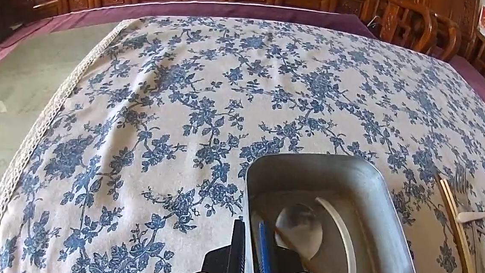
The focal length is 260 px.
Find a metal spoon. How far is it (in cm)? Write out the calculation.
Position in the image: (299, 223)
Edge pixels: (285, 207), (318, 249)
Size in pixels = sqrt((318 - 285)^2 + (249 - 207)^2) = 53 px
Actual size: about 4.9 cm
Depth = focal length * actual size / size in pixels = 260 * 4.9 / 53 = 24.0 cm
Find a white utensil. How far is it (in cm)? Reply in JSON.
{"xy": [322, 202], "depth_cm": 24.8}
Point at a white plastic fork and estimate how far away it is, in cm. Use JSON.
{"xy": [468, 216], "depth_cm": 23.9}
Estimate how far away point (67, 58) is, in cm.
41.1
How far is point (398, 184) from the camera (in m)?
0.279
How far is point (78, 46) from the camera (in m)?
0.445
